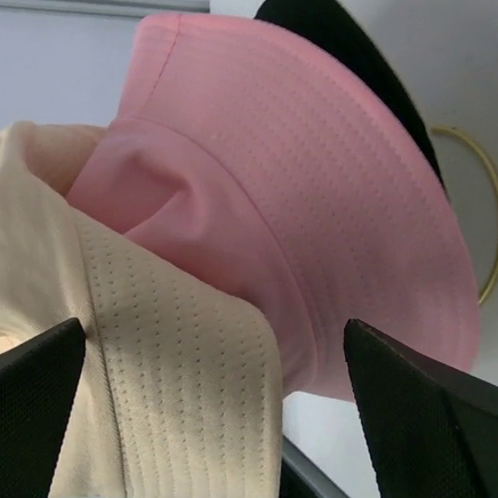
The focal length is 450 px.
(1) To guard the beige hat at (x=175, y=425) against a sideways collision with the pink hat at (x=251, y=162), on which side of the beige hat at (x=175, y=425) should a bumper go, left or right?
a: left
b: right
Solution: b: right
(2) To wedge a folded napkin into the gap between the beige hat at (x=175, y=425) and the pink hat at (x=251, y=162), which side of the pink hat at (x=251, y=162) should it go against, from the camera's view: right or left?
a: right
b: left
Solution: b: left
